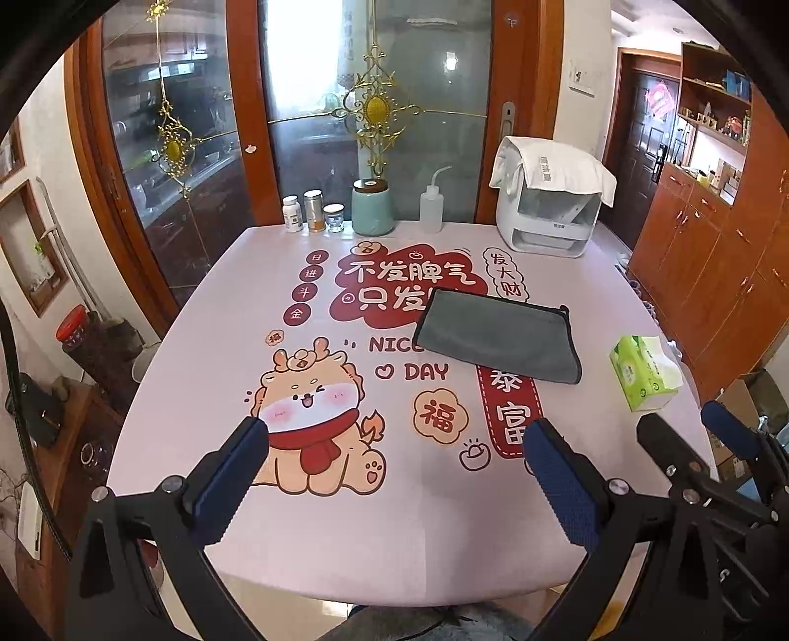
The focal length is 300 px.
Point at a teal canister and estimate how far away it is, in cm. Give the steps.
Location: (371, 203)
Endpoints: (351, 208), (391, 205)
Span in the image = sqrt((391 - 351)**2 + (208 - 205)**2) = 40 px
True span ~ 10.1 cm
Depth = focal length * true span / span in the image = 300 * 10.1 / 40 = 75.8 cm
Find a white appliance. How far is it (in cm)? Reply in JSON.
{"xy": [555, 188], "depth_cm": 55.4}
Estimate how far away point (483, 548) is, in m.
0.293
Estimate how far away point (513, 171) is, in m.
0.586
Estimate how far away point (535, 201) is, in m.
0.624
